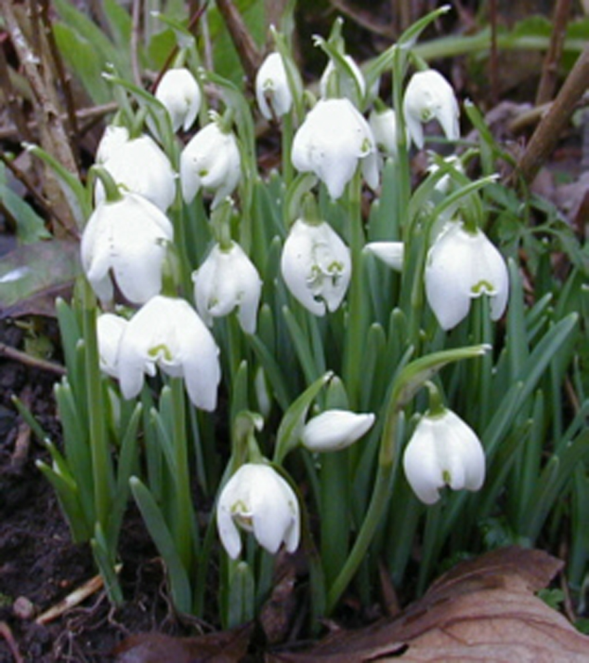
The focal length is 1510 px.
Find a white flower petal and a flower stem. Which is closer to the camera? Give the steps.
White flower petal: at (126, 247), depth ≈ 34.9 cm
Flower stem: at (96, 416), depth ≈ 40.1 cm
Compare the depths: 34.9 < 40.1
Answer: white flower petal
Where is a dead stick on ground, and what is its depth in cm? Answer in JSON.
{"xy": [74, 599], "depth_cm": 44.6}
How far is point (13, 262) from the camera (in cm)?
52.5
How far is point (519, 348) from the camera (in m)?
0.453
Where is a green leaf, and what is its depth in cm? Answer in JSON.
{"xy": [163, 545], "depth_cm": 41.0}
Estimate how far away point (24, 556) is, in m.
0.459
